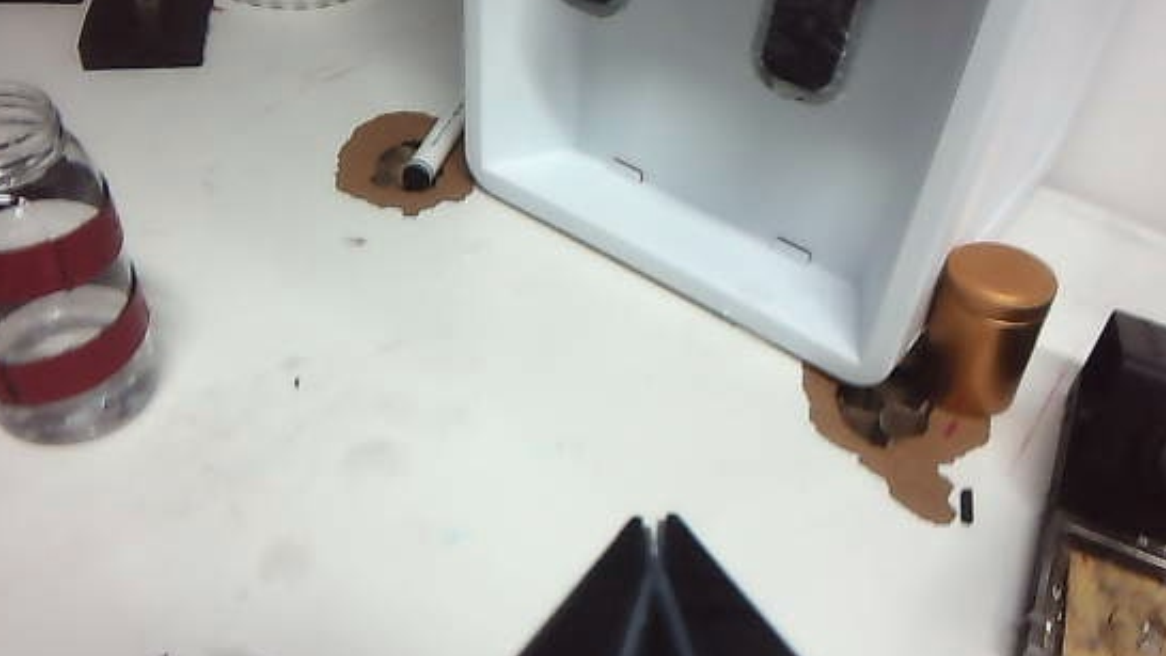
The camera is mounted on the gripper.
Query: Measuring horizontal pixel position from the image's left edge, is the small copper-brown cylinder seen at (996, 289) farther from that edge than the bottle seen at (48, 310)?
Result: yes
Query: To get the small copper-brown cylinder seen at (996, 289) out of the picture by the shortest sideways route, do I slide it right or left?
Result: right
